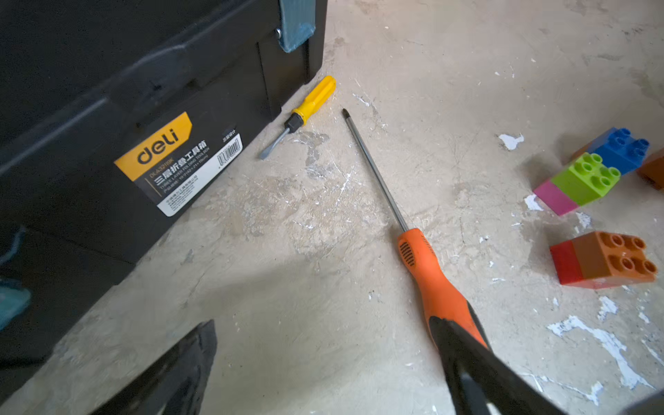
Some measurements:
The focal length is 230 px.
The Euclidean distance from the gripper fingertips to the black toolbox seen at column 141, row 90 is 14cm.
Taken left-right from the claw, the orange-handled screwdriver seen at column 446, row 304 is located 8cm right.
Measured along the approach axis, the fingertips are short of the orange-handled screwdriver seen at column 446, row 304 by 5cm.
